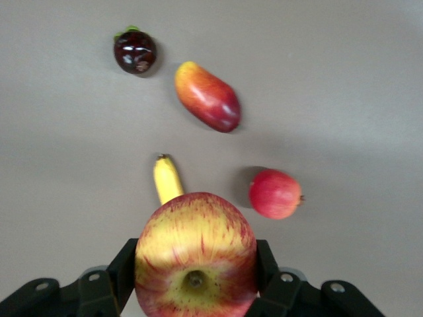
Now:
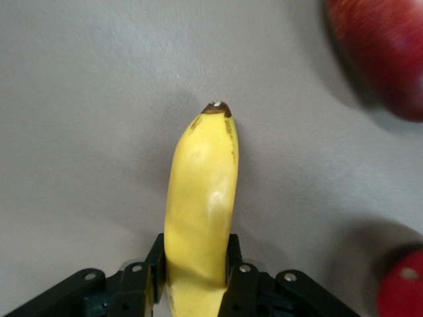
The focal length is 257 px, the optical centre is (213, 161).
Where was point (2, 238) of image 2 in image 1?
[102, 230]
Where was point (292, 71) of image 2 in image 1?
[183, 126]
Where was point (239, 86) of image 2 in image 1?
[166, 139]
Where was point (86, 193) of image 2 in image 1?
[127, 201]
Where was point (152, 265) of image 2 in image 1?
on the gripper
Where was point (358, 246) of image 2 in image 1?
[239, 180]
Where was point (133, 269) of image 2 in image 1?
on the gripper
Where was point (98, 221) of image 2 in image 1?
[136, 210]
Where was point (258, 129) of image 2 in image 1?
[180, 152]
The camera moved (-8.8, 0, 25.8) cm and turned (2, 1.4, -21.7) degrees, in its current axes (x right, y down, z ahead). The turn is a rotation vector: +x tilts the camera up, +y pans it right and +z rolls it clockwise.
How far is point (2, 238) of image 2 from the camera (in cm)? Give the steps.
In image 1: (102, 230)
Lens distortion: small
With the camera's turn undone = (102, 230) rotated by (-2, -1.4, 21.7) degrees = (74, 192)
Parallax in x = 74 - 2 = 72 px
Pixels from centre = 74 - 213 = -139 px
Depth = (focal length * move right - pixels from centre * move ahead) / parallax = (257 * (-8.8) - (-139) * 25.8) / 72 = (-2261.6 - (-3586.2)) / 72 = 1324.6 / 72 = 18.4 cm
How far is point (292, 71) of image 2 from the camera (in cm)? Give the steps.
In image 1: (183, 126)
Lens distortion: small
With the camera's turn undone = (183, 126) rotated by (-2, -1.4, 21.7) degrees = (190, 125)
Parallax in x = 190 - 292 = -102 px
Pixels from centre = 190 - 213 = -23 px
Depth = (focal length * move right - pixels from centre * move ahead) / parallax = (257 * (-8.8) - (-23) * 25.8) / (-102) = (-2261.6 - (-593.4)) / (-102) = -1668.2 / (-102) = 16.4 cm
